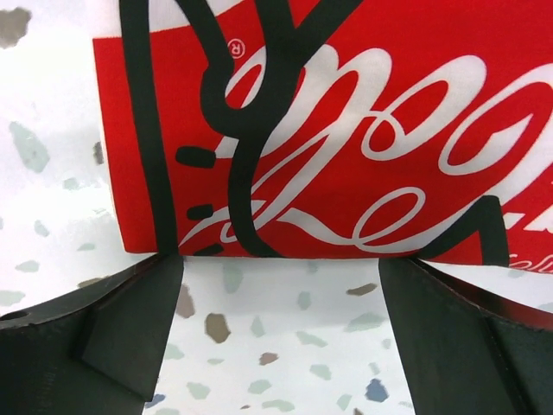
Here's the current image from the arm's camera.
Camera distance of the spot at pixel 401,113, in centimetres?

11.7 centimetres

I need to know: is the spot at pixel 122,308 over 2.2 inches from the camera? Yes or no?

Yes

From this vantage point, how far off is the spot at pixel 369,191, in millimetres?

129 millimetres

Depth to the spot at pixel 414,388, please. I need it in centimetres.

11.1 centimetres

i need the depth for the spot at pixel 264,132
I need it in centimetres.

12.0 centimetres

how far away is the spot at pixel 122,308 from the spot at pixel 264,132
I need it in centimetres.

7.2 centimetres

